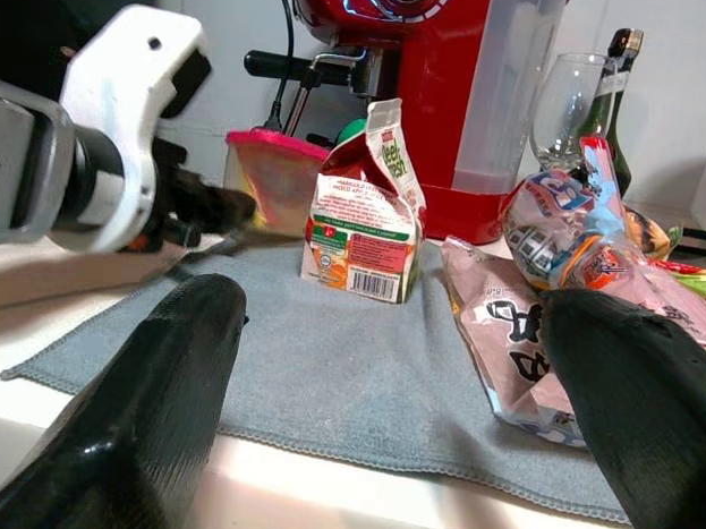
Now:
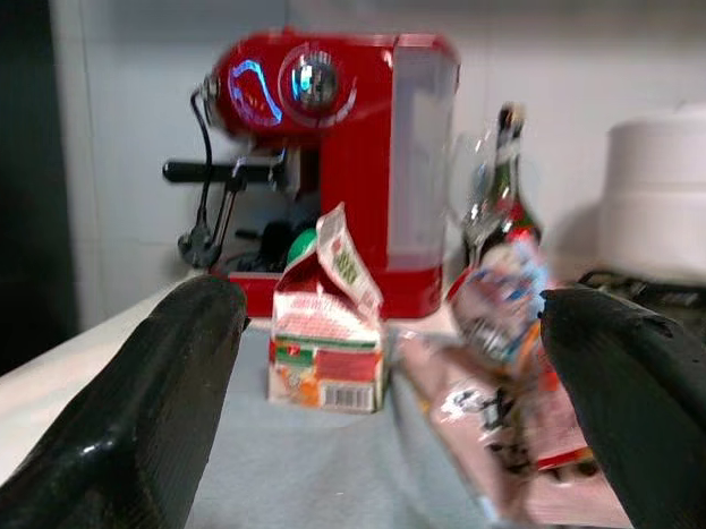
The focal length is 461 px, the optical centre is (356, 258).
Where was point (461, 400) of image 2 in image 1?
[494, 308]
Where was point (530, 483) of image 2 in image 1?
[542, 380]
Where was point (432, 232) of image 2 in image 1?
[505, 158]
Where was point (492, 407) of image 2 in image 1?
[523, 320]
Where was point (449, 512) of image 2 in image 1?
[453, 396]
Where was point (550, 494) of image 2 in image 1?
[559, 391]
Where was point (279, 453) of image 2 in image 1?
[303, 319]
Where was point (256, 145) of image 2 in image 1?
[338, 42]
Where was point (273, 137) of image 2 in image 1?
[355, 32]
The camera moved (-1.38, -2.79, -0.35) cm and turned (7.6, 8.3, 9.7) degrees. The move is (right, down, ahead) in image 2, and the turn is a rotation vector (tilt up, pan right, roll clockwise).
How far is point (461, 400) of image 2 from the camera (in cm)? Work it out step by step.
Match in image 1: (494, 308)
Lens distortion: small
Without the rotation = (494, 308) rotated by (-7.6, -8.3, -9.7) degrees = (437, 350)
Disparity in y = 350 - 400 = -50 px
Pixels from centre = 350 - 258 = 92 px
Depth = (focal length * move down - pixels from centre * move ahead) / disparity = (461 * (-2.79) - 92 * (-0.35)) / (-50) = (-1286.19 - (-32.2)) / (-50) = -1253.99 / (-50) = 25.1 cm
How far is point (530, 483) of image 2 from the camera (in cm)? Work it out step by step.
Match in image 1: (542, 380)
Lens distortion: small
Without the rotation = (542, 380) rotated by (-7.6, -8.3, -9.7) degrees = (496, 412)
Disparity in y = 412 - 483 = -71 px
Pixels from centre = 412 - 258 = 154 px
Depth = (focal length * move down - pixels from centre * move ahead) / disparity = (461 * (-2.79) - 154 * (-0.35)) / (-71) = (-1286.19 - (-53.9)) / (-71) = -1232.29 / (-71) = 17.4 cm
